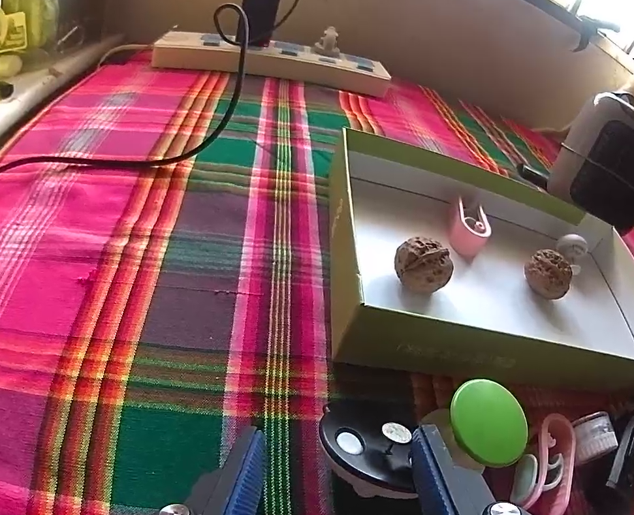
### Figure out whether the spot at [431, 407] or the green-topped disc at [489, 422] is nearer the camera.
the green-topped disc at [489, 422]

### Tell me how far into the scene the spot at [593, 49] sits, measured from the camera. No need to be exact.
about 49 centimetres

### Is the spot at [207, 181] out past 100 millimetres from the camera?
yes

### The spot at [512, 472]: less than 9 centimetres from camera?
no

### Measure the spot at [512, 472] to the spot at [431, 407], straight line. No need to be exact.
about 5 centimetres

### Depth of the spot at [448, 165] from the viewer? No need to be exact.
about 25 centimetres

